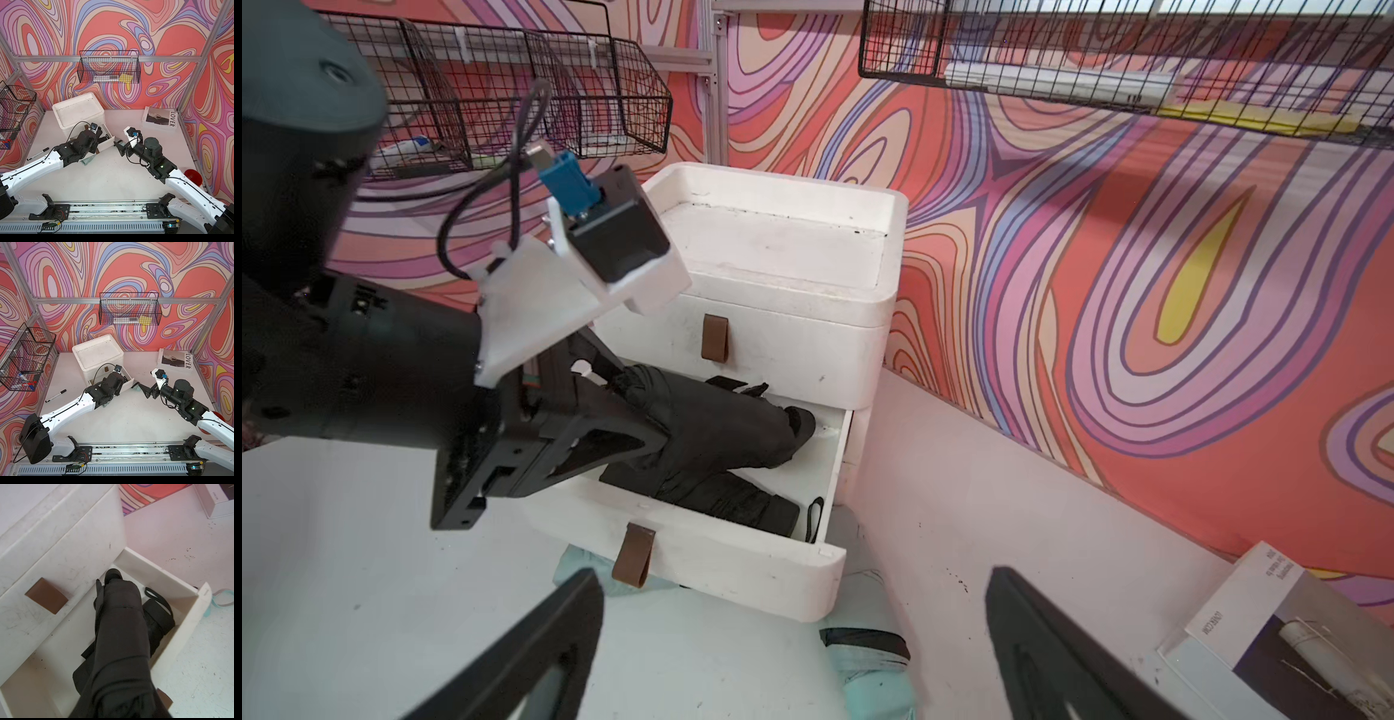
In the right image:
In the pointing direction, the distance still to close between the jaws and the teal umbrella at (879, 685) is four inches.
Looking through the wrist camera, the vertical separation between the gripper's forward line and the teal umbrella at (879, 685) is ten inches down.
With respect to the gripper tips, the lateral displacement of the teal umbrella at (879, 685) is two inches right.
